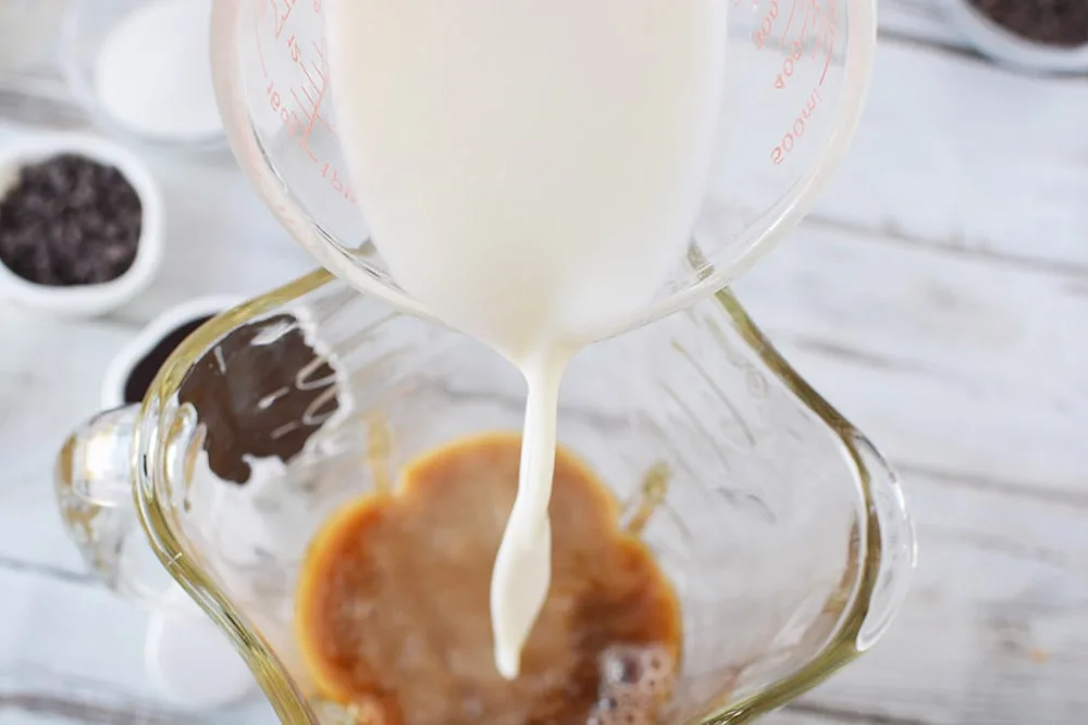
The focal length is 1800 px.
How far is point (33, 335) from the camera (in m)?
0.705
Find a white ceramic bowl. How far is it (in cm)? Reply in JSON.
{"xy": [153, 339], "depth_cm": 68.8}
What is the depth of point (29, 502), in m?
0.685
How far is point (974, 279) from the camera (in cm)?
73.6
